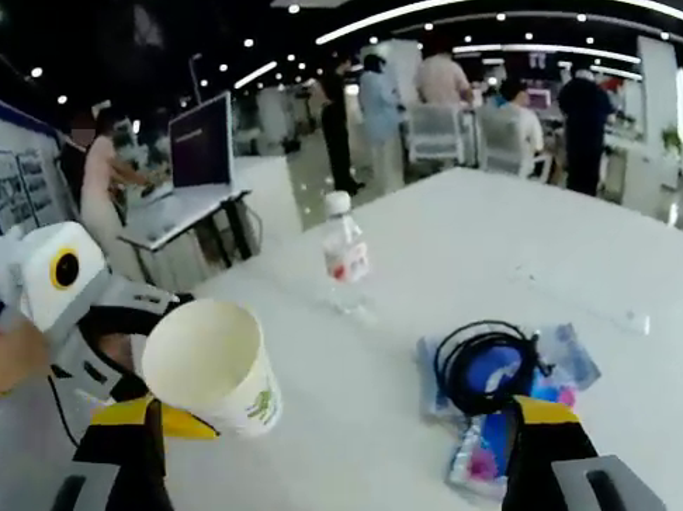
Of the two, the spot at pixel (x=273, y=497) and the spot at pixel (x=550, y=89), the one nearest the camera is the spot at pixel (x=273, y=497).
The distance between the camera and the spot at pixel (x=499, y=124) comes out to 1959 millimeters.
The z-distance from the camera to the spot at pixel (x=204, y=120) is 637 millimeters.
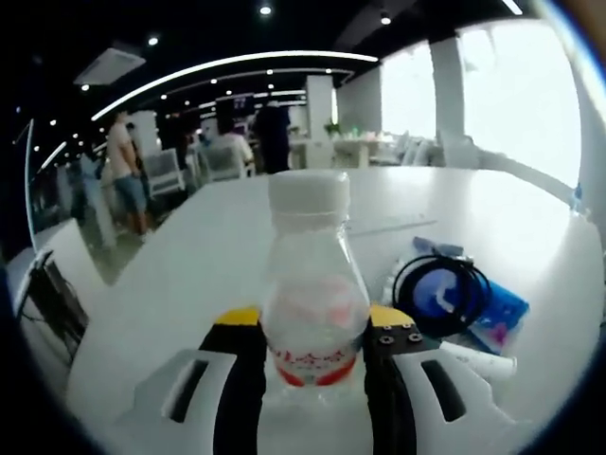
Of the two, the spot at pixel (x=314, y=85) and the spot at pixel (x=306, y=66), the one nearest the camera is the spot at pixel (x=306, y=66).
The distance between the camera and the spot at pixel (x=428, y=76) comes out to 2215 millimeters.
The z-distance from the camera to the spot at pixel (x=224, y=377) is 47 millimeters.
